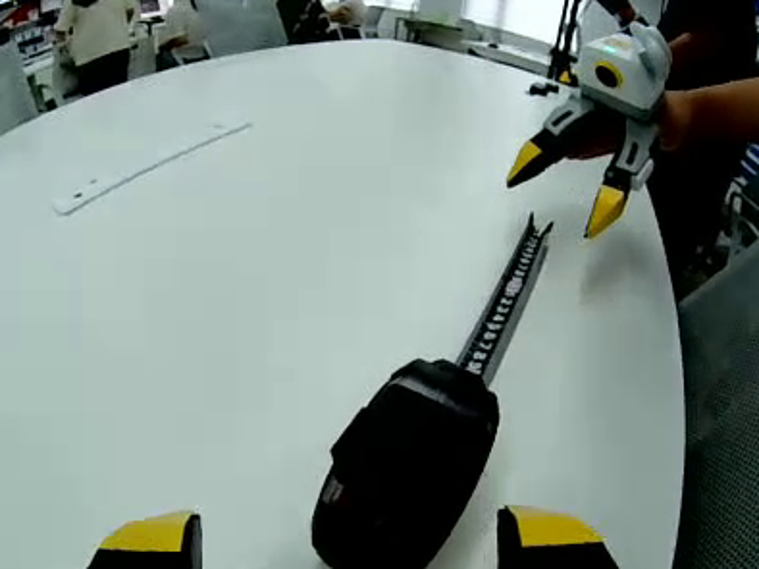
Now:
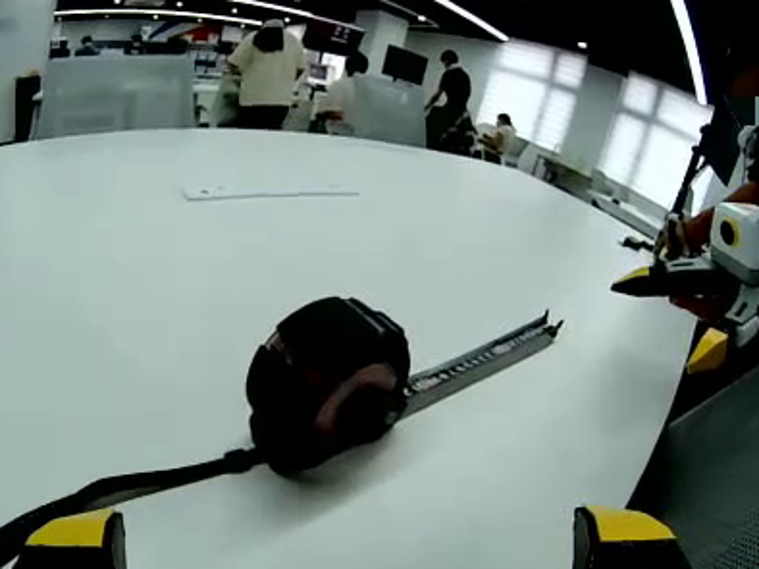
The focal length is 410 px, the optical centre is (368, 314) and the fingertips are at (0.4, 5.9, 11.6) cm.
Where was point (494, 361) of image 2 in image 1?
[515, 304]
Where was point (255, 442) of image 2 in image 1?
out of view
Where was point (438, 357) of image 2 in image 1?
[455, 327]
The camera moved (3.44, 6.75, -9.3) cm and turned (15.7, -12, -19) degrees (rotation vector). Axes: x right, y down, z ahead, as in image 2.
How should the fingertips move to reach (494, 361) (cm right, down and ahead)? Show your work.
In image 1: (515, 304)
Lens distortion: small
With the camera's turn undone = (515, 304) rotated by (-15.7, 12, 19) degrees = (605, 495)
Parallax in y = 495 - 361 = 134 px
Pixels from centre = 495 - 314 = 181 px
Depth = (focal length * move down - pixels from centre * move ahead) / parallax = (410 * 6.75 - 181 * (-9.3)) / 134 = (2767.5 - (-1683.3)) / 134 = 4450.8 / 134 = 33.2 cm
Right of the camera ≈ 10.5 cm
Down from the camera ≈ 3.9 cm
Offset = (right, down, depth) - fingertips = (10.5, 3.9, 33.2) - (0.4, 5.9, 11.6) = (10.1, -2.0, 21.6) cm
Between the fingers? no
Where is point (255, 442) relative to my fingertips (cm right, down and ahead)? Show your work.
In image 1: out of view, so can't triangulate
Estimated depth ≈ 20.9 cm
Right of the camera ≈ -6.1 cm
Down from the camera ≈ 6.9 cm
Offset = (right, down, depth) - fingertips = (-6.1, 6.9, 20.9) - (0.4, 5.9, 11.6) = (-6.5, 1.0, 9.3) cm
Between the fingers? no
